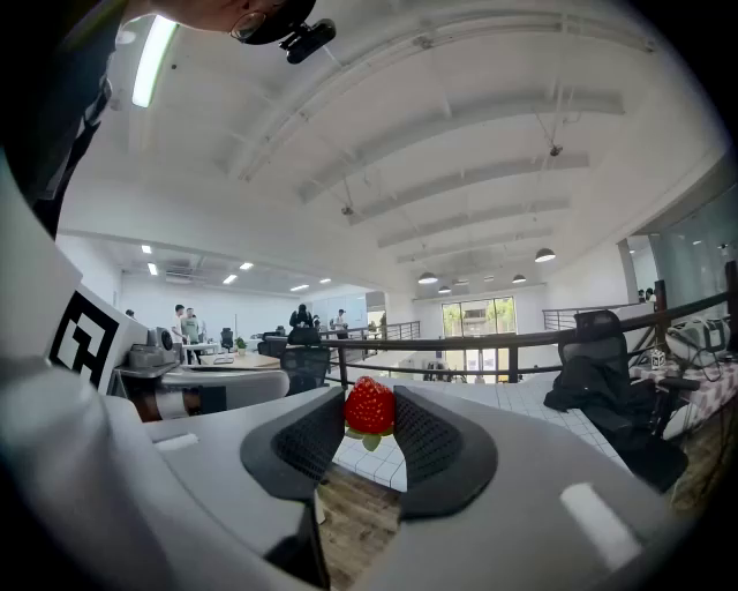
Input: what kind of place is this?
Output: a bright, open office with white walls
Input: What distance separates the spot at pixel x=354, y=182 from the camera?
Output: 9.6 feet
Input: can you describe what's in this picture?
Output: a fisheye view of a gripper with black fingertips holding a red strawberry, with a bright white office, a dark railing, chairs and a few people in the background.
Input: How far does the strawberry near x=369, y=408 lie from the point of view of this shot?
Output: 0.3 feet
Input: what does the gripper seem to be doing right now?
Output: holding a strawberry
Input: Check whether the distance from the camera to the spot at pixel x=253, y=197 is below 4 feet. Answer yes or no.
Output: No
